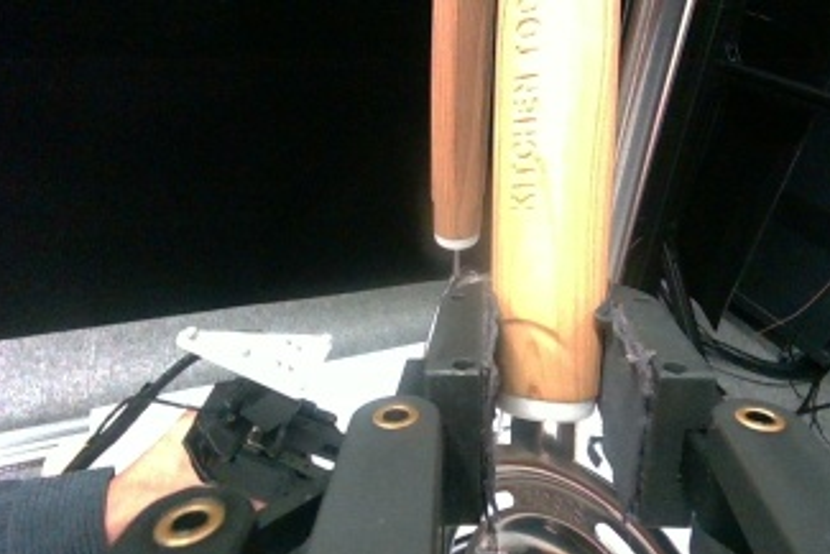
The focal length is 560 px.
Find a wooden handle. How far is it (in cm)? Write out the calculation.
Location: (555, 82)
Edge pixels: (493, 207), (608, 211)
Apparent size = √((608 − 493)² + (211 − 207)²) = 115 px
True size ≈ 2.0 cm
Distance = focal length × true size ÷ apparent size = 560 × 2.0 ÷ 115 = 9.7 cm
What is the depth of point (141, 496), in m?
0.33
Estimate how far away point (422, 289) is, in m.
1.56
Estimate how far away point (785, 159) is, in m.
1.28
